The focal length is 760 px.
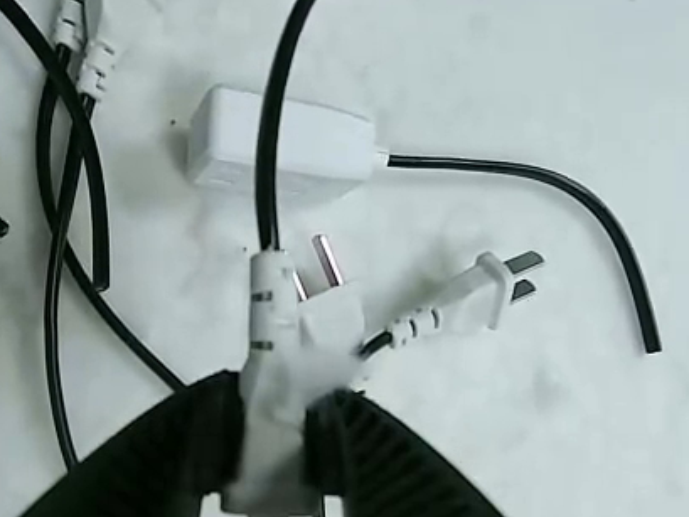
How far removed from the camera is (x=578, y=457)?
23.4 centimetres

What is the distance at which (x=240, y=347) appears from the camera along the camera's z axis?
214mm

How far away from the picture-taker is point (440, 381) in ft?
0.749

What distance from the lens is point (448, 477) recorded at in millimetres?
106

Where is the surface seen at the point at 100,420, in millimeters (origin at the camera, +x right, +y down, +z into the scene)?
(-65, 43, 199)

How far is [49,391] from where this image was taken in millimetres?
193

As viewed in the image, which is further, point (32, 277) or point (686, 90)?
point (686, 90)

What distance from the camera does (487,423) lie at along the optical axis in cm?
22.9

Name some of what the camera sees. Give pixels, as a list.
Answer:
- plug (299, 339)

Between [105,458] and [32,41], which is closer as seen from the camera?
[105,458]

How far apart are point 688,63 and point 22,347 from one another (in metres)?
0.247

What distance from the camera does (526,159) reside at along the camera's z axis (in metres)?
0.258

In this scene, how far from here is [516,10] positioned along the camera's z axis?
0.273 m

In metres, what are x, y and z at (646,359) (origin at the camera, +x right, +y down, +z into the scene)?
(0.098, 0.033, 0.250)

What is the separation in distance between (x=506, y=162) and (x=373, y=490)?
0.169m

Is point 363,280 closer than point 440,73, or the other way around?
point 363,280

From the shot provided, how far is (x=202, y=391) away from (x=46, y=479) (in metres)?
0.088

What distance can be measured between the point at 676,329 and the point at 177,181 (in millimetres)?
169
